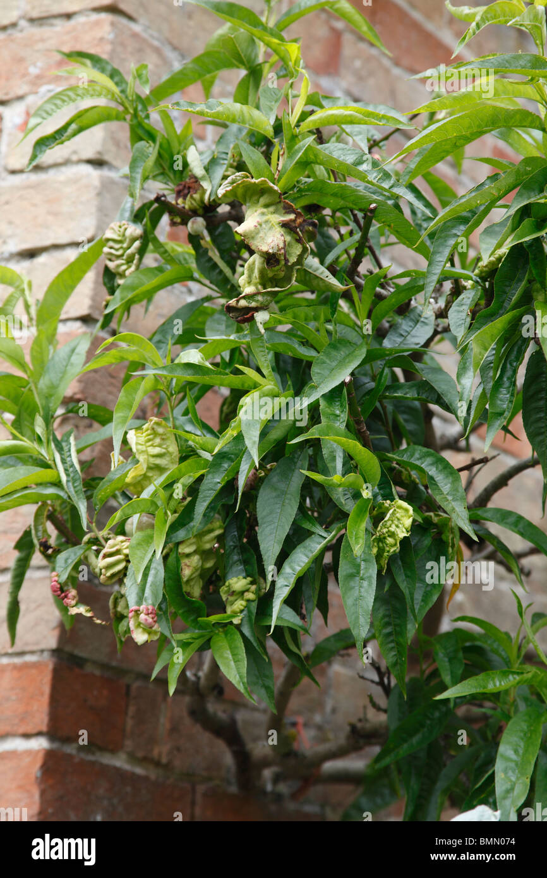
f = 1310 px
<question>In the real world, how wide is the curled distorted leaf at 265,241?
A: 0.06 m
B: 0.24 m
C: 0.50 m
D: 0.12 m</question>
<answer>A</answer>
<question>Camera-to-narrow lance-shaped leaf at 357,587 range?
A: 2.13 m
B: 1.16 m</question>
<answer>B</answer>
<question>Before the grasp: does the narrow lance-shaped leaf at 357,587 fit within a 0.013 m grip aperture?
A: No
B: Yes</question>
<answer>A</answer>
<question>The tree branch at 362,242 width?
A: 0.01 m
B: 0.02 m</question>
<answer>A</answer>
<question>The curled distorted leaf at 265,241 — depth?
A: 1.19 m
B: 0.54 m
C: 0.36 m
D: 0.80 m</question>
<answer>A</answer>
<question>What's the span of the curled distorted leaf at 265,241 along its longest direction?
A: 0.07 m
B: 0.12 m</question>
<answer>B</answer>
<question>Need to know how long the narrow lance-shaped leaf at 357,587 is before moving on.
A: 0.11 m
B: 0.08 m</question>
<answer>A</answer>
